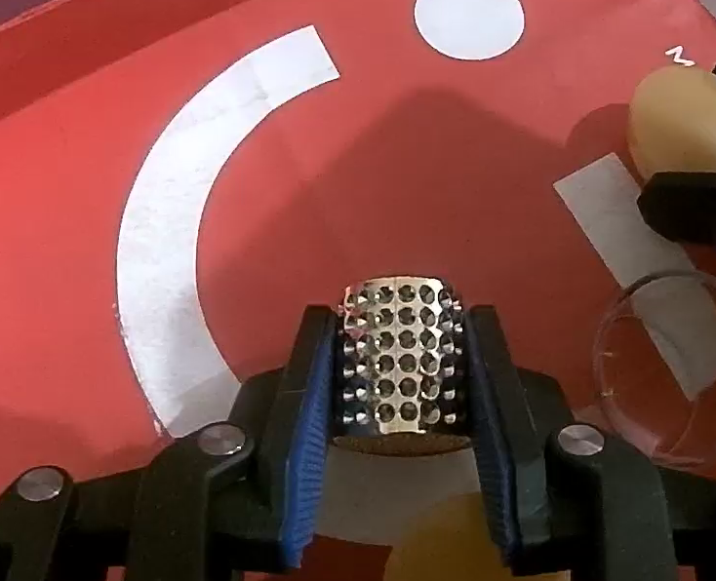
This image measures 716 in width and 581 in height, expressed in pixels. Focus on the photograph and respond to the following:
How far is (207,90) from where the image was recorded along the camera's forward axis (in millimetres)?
151

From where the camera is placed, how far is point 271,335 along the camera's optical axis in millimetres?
134

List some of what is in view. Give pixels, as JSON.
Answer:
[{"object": "glass dish", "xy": [684, 368]}]

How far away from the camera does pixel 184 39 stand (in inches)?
6.04

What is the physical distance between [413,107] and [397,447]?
0.085 meters

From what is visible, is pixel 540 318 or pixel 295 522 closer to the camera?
pixel 295 522

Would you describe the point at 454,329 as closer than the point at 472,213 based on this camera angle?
Yes

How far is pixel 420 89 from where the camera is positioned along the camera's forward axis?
0.151 meters

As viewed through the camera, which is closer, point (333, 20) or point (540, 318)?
point (540, 318)

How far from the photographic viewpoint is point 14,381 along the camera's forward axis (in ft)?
0.426

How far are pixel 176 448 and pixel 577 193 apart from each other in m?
0.111

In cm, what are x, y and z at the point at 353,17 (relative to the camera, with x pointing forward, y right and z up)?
(15.6, -0.2, 7.6)

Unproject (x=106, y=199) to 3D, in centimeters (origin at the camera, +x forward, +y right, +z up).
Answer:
(14.3, -6.4, 2.1)

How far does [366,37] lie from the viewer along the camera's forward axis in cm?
15.5

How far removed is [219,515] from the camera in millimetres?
75

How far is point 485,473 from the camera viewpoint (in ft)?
0.302

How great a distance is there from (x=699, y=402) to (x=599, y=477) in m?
0.072

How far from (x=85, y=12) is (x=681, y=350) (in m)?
0.173
